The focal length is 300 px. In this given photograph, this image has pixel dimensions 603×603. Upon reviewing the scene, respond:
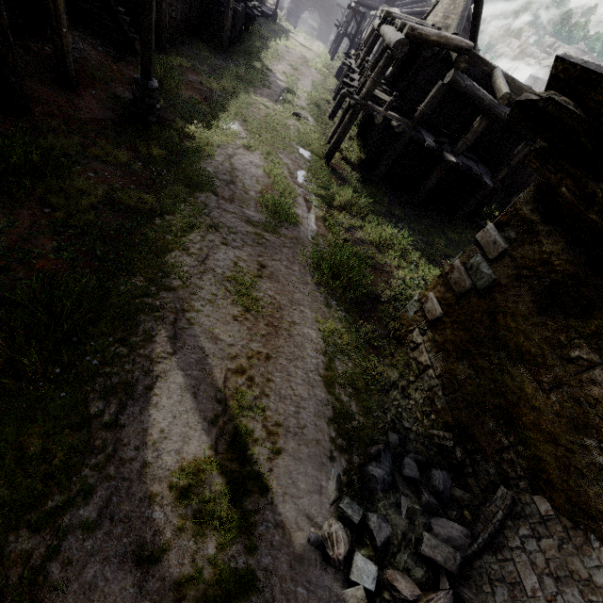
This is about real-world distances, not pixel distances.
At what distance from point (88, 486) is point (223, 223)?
576 cm

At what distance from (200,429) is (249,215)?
5.81m

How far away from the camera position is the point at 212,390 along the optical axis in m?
4.41

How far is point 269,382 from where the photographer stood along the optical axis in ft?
16.0

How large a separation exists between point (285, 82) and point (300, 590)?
23.9 meters

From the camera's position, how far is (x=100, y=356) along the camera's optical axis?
4180mm

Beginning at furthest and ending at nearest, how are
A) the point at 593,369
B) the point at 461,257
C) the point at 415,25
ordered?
the point at 415,25 > the point at 461,257 > the point at 593,369

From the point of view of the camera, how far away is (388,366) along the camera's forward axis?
6449mm

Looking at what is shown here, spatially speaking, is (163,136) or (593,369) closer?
(593,369)

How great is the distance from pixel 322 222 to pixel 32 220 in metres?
7.01

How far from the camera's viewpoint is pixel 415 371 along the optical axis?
258 inches

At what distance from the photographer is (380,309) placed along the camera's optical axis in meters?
7.64

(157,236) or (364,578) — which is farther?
(157,236)

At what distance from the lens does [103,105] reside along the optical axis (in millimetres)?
9305

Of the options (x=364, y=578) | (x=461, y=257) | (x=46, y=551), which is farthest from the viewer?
(x=461, y=257)

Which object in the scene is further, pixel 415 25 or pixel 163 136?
pixel 415 25

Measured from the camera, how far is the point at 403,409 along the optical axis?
5.81m

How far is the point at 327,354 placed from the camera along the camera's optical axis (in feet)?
18.9

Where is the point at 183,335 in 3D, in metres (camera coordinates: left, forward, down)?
(1.90, 4.84, 0.55)

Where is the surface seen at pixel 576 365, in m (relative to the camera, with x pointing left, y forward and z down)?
(-3.64, 4.00, 0.84)

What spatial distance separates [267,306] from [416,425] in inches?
144

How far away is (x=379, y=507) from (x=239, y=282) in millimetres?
4465

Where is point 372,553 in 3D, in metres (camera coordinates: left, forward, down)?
(-0.88, 3.73, 3.12)
